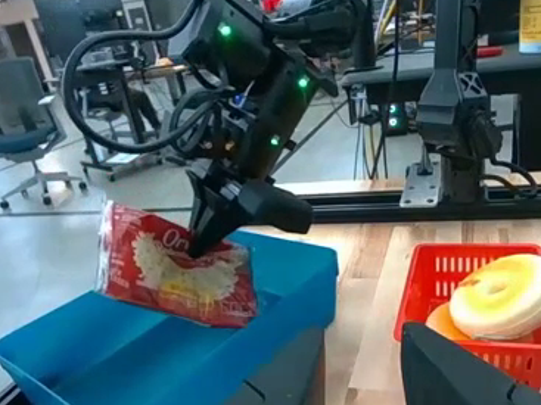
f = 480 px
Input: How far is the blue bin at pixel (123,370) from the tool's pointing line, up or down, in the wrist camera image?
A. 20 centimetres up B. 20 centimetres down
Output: B
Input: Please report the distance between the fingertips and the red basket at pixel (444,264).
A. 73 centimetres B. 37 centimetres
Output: B
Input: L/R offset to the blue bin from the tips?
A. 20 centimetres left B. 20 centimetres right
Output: A
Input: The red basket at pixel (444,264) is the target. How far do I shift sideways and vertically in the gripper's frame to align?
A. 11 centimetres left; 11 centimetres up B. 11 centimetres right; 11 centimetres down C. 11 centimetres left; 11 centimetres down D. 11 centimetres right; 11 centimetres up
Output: B
